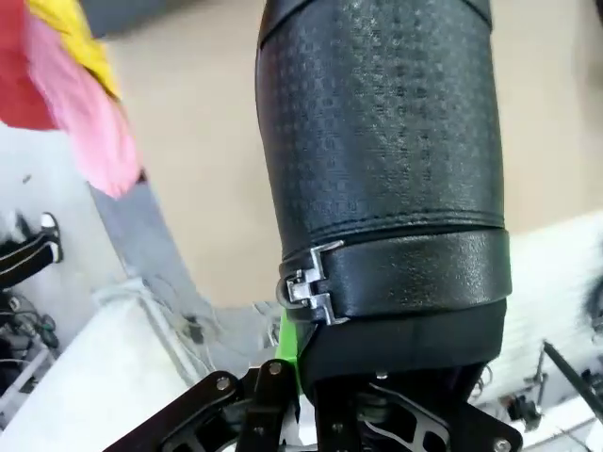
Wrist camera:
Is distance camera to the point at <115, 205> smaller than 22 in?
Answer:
No
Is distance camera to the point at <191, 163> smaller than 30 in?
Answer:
Yes
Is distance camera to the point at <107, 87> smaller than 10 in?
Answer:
No
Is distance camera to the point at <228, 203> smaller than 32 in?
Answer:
Yes
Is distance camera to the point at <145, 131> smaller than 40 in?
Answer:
Yes
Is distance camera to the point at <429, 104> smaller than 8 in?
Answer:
Yes
